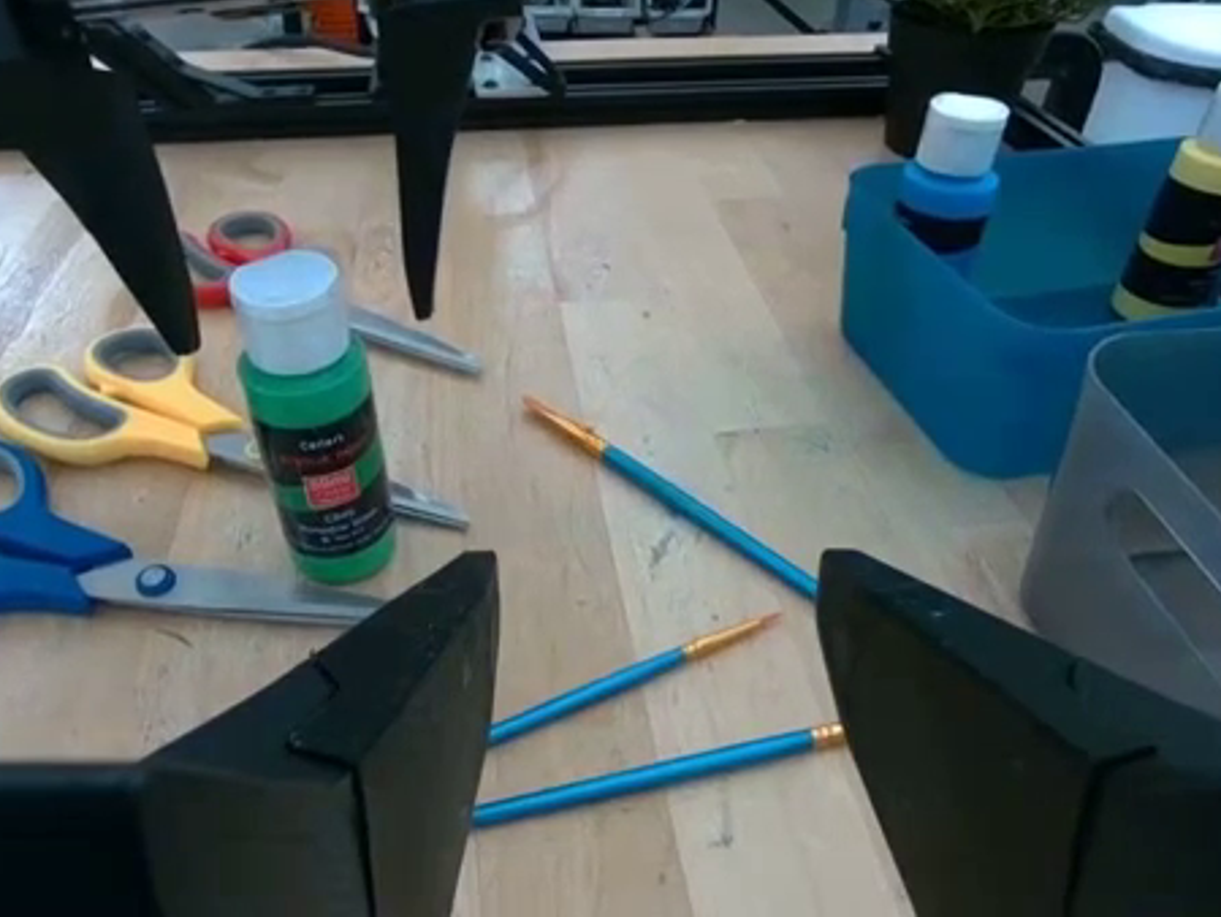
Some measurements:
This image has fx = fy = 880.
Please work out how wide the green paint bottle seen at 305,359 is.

3.1 centimetres

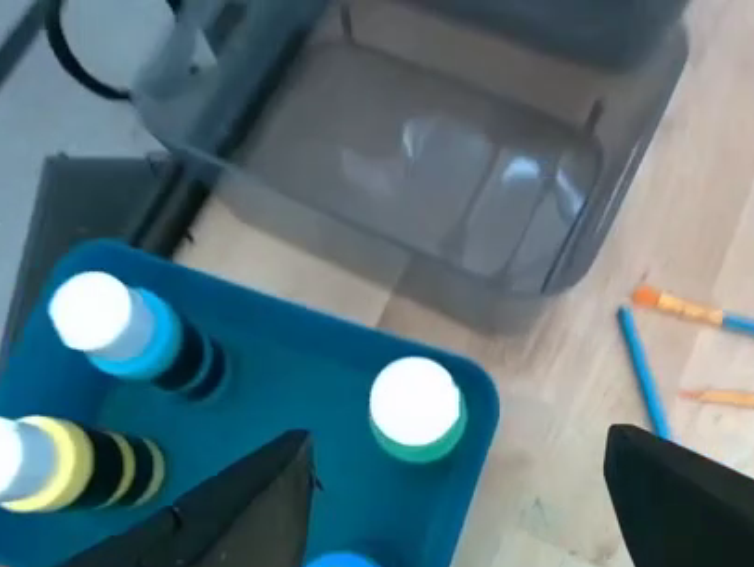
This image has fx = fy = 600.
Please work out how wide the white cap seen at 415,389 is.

2.8 centimetres

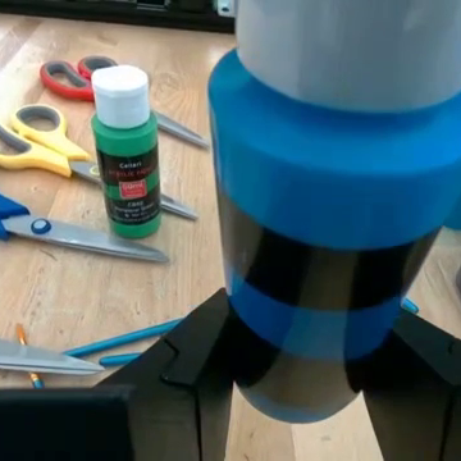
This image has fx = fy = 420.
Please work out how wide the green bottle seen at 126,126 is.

3.1 centimetres

